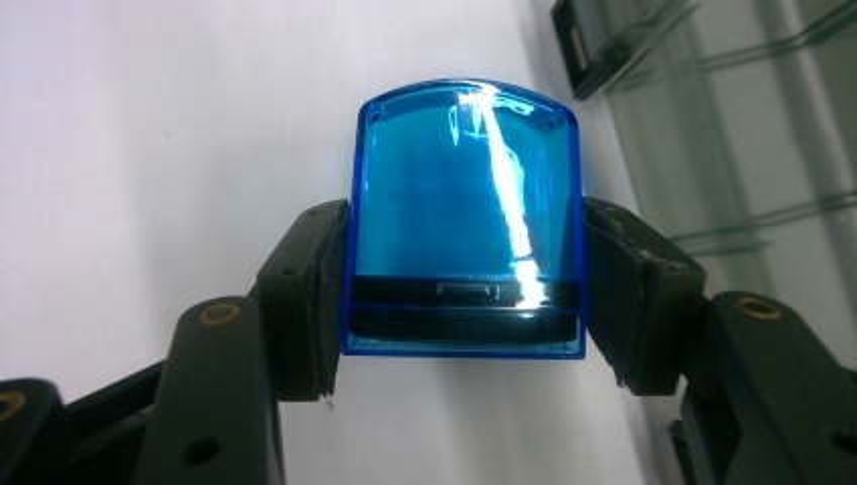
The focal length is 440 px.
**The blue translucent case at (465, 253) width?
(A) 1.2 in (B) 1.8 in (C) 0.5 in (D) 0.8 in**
B

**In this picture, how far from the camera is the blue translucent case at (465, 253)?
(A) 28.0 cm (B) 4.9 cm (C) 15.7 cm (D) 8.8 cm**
D

